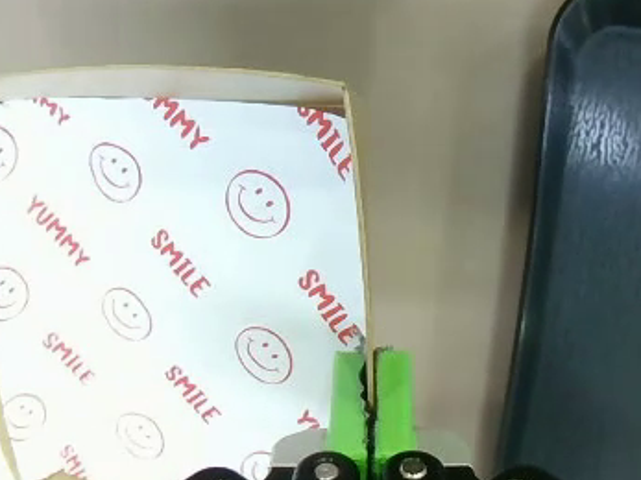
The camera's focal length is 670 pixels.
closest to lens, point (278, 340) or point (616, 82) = point (278, 340)
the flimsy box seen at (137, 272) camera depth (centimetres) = 16.8
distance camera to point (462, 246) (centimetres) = 33.0
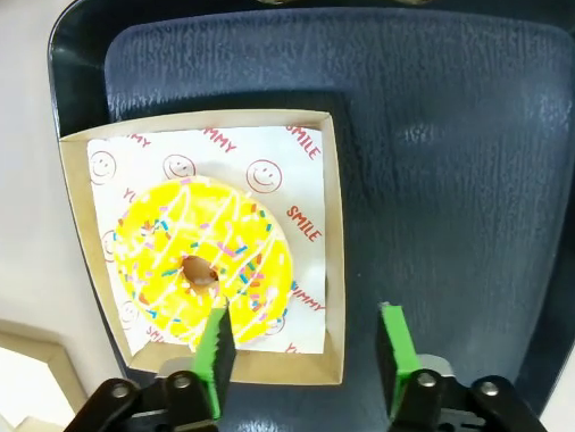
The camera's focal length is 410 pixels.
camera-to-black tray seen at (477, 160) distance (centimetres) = 18.9
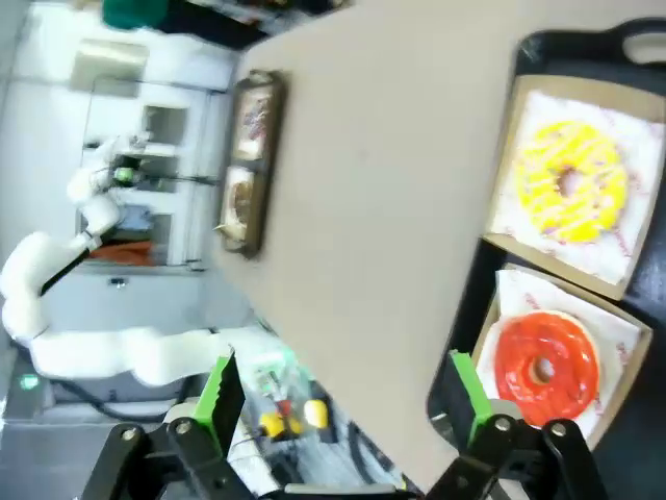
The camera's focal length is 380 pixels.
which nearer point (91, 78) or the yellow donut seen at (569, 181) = yellow donut seen at (569, 181)
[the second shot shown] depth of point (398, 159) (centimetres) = 19.4
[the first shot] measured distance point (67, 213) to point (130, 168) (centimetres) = 2.4
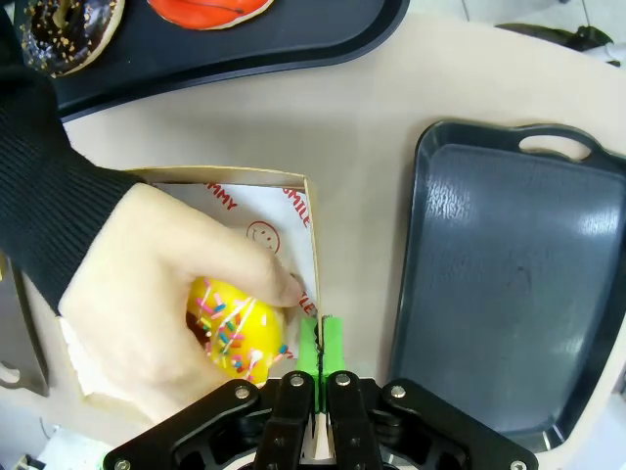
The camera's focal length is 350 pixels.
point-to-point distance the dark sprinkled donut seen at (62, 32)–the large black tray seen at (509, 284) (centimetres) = 51.5
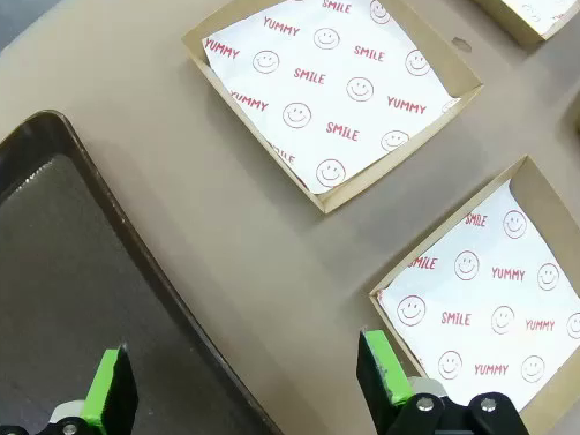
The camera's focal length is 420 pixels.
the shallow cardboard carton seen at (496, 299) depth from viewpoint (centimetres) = 23.7
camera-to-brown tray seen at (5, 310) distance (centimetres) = 23.8
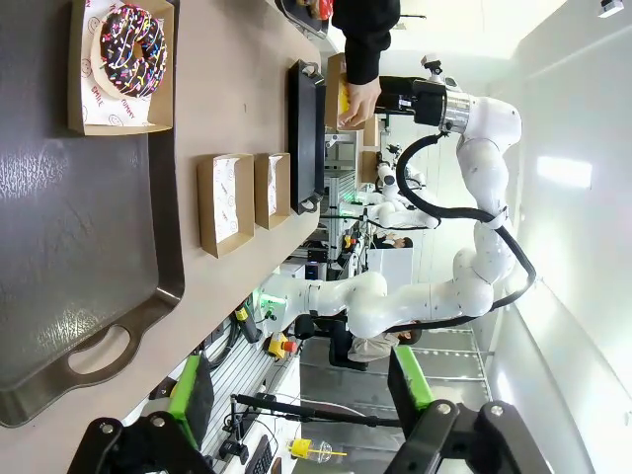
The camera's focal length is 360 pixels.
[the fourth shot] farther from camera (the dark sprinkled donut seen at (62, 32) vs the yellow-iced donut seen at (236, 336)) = dark sprinkled donut
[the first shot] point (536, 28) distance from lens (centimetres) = 29.1
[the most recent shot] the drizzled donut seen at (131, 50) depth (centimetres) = 25.2
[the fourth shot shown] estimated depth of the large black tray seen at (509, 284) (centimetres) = 31.8
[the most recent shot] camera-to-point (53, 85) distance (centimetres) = 22.1
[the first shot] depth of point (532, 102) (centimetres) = 30.2
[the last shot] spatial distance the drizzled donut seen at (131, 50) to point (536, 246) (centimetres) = 382.0
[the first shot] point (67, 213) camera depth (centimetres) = 16.8
